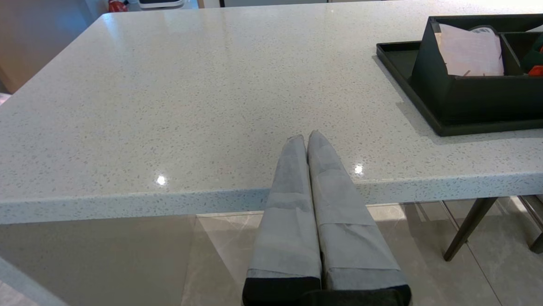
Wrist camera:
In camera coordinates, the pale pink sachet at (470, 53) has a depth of 14 inches.
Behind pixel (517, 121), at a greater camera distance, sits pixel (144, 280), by 17 inches.
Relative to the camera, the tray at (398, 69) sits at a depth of 18 inches.
